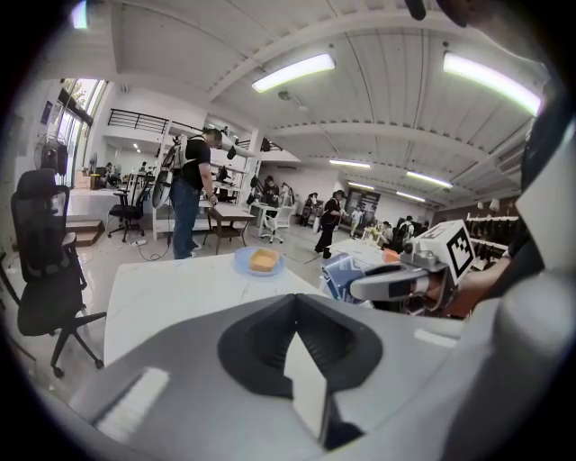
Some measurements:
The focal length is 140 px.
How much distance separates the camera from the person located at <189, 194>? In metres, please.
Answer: 1.24 metres.
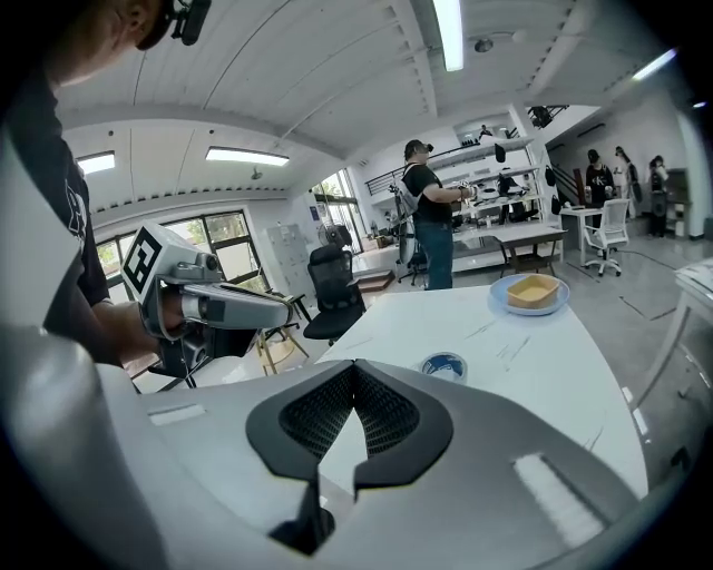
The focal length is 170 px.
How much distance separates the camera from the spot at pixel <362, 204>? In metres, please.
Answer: 5.74 metres.
